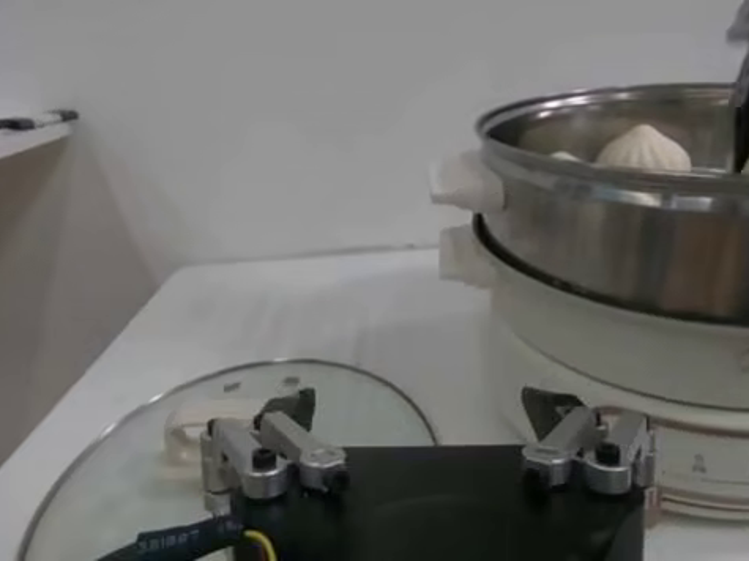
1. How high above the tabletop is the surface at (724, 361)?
126 mm
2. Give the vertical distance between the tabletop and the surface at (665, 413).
85 mm
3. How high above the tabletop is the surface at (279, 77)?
235 mm
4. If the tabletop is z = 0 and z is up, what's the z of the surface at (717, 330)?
148 mm
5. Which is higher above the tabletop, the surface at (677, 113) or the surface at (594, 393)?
The surface at (677, 113)
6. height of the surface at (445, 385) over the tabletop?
0 mm
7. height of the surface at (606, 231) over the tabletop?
189 mm
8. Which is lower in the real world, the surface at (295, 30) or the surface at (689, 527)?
The surface at (689, 527)
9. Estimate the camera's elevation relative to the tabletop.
297 mm
